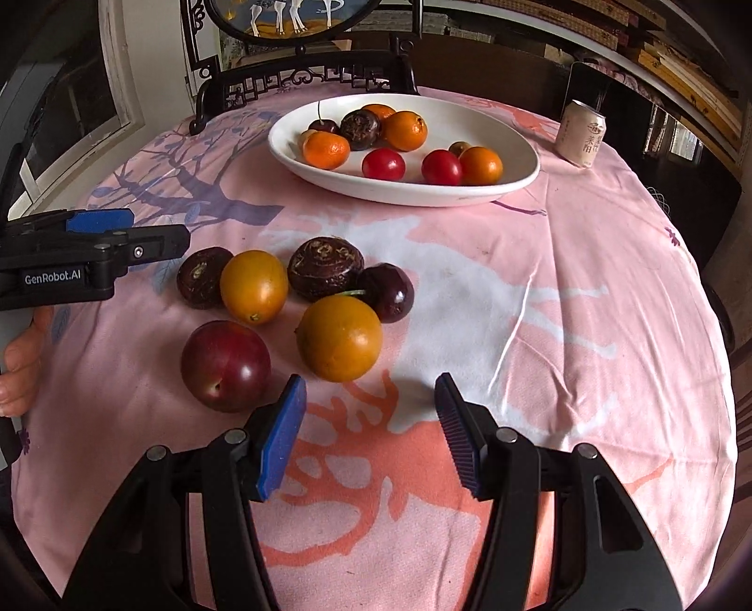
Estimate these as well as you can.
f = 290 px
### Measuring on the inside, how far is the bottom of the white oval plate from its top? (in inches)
1.2 inches

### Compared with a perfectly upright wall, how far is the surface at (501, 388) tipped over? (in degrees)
90 deg

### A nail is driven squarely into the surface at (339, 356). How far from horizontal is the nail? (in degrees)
44 deg

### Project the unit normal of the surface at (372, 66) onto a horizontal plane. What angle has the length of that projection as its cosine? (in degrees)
7 deg

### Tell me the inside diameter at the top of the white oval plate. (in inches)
9.4 inches

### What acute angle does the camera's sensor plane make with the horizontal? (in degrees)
35 deg

